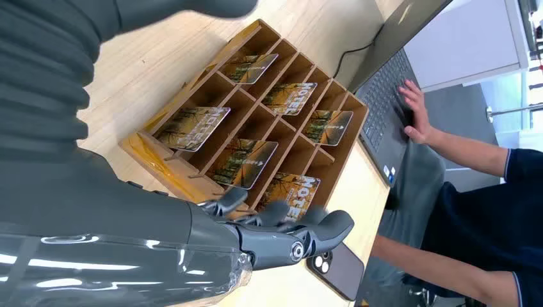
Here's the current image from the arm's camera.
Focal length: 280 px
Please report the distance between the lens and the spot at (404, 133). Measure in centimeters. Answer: 70.1
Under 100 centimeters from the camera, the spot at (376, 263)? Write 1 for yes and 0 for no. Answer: 1
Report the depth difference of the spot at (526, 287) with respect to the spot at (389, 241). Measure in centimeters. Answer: -17.5
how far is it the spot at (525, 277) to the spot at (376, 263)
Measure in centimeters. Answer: 33.7
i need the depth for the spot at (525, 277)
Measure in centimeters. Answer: 61.6
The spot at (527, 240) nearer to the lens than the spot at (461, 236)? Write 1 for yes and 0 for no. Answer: 1
